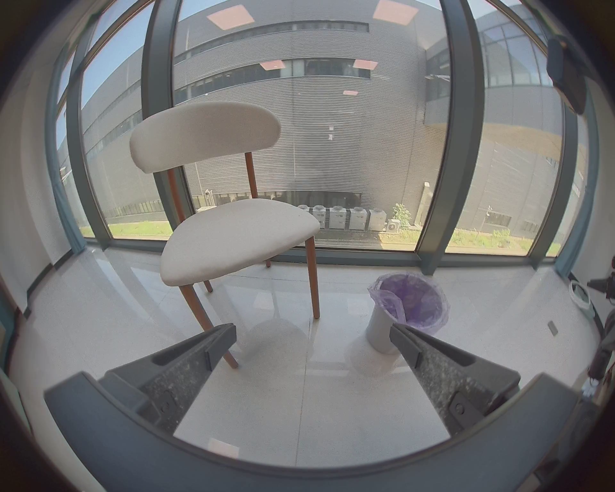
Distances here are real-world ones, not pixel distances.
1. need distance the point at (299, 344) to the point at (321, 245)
about 55.0 centimeters
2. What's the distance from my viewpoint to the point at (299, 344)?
about 54.4 centimeters
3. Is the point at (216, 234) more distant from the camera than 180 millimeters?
yes
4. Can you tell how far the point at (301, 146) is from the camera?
about 67.1 centimeters
